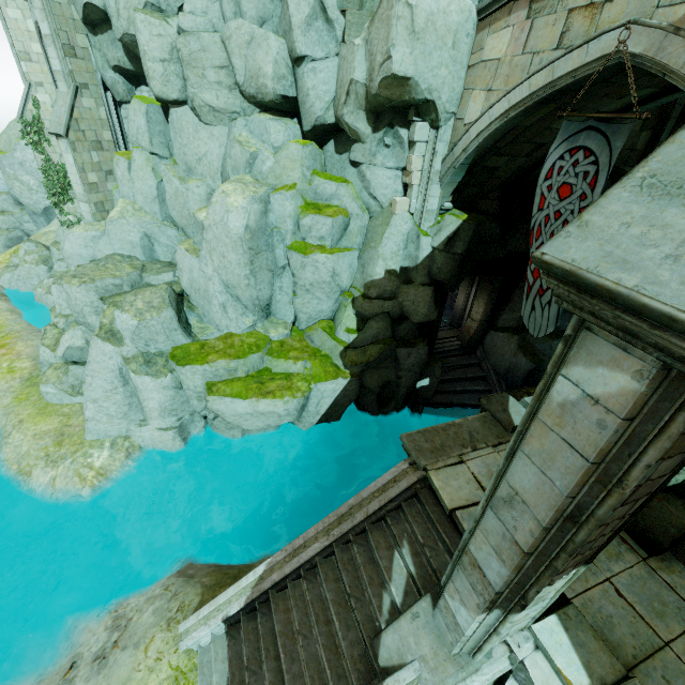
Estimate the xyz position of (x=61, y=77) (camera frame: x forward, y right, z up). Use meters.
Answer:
(13.74, -11.27, 10.63)

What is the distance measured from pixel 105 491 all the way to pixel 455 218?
14.4 metres

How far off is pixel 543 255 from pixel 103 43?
770 inches

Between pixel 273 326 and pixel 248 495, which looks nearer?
pixel 248 495

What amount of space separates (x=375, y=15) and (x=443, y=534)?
11874 millimetres

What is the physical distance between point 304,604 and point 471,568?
13.1 feet

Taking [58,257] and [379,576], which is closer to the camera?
[379,576]

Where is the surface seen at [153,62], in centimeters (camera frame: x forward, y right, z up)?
(1220, -673, 997)

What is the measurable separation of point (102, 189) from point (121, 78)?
15.5 feet

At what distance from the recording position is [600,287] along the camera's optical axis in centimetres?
174

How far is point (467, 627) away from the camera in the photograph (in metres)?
4.11

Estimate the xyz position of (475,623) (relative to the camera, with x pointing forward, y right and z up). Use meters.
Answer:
(3.98, 1.55, -3.26)

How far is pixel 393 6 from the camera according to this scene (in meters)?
8.01

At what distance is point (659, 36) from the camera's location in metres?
5.48

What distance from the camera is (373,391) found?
44.1ft

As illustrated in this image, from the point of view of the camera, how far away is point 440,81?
9.09 metres

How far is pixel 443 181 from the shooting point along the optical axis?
10977 millimetres

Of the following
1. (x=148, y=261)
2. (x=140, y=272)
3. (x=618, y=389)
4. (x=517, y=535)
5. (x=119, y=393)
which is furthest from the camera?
(x=148, y=261)

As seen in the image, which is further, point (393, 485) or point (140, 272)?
point (140, 272)

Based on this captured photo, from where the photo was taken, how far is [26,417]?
12.7 m

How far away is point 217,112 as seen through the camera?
12742 millimetres

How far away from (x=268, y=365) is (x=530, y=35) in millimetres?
11612

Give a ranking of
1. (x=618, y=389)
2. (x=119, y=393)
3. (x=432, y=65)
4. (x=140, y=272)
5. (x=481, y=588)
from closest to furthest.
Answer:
(x=618, y=389) < (x=481, y=588) < (x=432, y=65) < (x=119, y=393) < (x=140, y=272)
